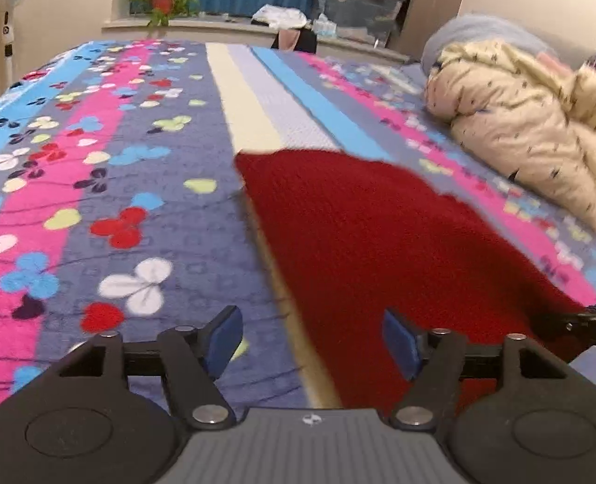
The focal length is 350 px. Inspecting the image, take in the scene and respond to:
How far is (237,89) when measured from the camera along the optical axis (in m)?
0.808

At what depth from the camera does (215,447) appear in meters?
0.052

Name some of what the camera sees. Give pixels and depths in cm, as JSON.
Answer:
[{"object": "bed", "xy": [105, 206], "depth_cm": 36.0}]

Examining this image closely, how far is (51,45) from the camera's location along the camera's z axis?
135.4 cm

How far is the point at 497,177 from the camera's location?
74.1cm

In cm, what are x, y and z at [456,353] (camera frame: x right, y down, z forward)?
(4.2, 3.1, 8.4)

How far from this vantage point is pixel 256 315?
0.959 ft

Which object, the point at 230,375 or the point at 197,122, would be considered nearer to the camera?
the point at 230,375

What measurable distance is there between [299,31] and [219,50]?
0.838m

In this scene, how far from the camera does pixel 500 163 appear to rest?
74.2cm

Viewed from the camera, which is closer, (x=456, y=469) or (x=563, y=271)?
(x=456, y=469)

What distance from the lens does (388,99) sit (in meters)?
1.087

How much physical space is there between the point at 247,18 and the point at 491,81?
78.43 inches

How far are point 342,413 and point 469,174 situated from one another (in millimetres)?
759

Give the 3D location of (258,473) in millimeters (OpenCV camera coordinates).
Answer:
(-7, 37, 47)

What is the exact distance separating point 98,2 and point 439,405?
7.150 feet

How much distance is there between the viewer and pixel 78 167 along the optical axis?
41.1 cm

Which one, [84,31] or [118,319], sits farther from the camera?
[84,31]
